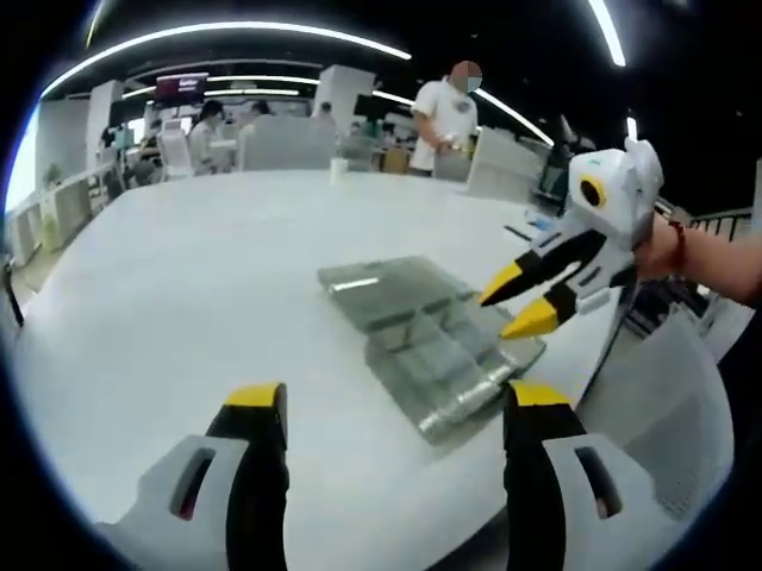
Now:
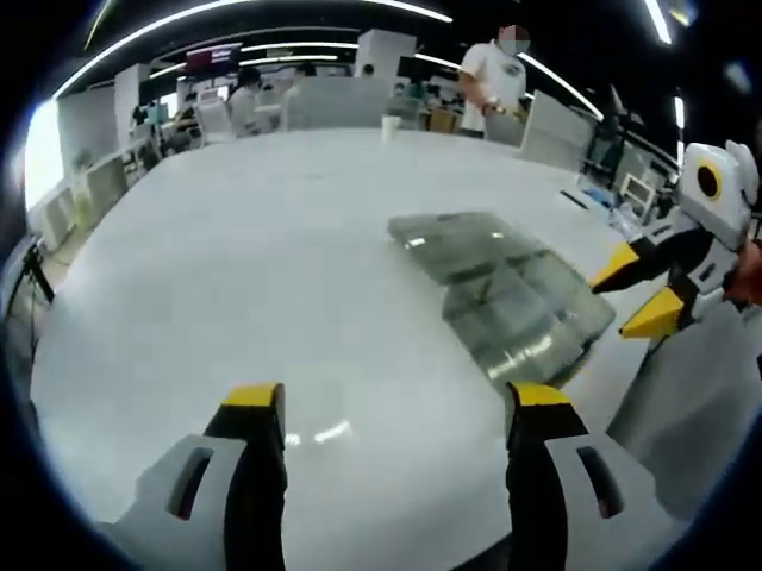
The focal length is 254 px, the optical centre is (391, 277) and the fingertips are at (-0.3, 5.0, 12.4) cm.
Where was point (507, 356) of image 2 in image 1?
[429, 400]
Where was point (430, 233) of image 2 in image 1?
[353, 282]
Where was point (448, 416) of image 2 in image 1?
[373, 458]
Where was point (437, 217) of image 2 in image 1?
[364, 265]
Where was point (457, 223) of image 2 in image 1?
[382, 270]
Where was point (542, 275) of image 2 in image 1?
[465, 317]
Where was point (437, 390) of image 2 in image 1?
[365, 434]
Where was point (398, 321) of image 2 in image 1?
[324, 369]
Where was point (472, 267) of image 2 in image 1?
[389, 314]
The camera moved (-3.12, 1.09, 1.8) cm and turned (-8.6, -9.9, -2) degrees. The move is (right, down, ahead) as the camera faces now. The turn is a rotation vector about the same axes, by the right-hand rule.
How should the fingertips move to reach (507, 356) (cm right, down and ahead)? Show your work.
Same point in image 1: (429, 400)
Lens distortion: too large to triangulate
Estimated depth ≈ 16.6 cm
Right of the camera ≈ 8.5 cm
Down from the camera ≈ 5.8 cm
Offset = (right, down, depth) - fingertips = (8.5, 5.8, 16.6) - (-0.3, 5.0, 12.4) = (8.8, 0.8, 4.2) cm
Would closing now pinch that exact spot? no
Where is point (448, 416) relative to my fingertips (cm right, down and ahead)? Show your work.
Same point in image 1: (373, 458)
Lens distortion: too large to triangulate
Estimated depth ≈ 16.0 cm
Right of the camera ≈ 4.1 cm
Down from the camera ≈ 10.1 cm
Offset = (right, down, depth) - fingertips = (4.1, 10.1, 16.0) - (-0.3, 5.0, 12.4) = (4.4, 5.1, 3.6) cm
Would closing now pinch that exact spot? no
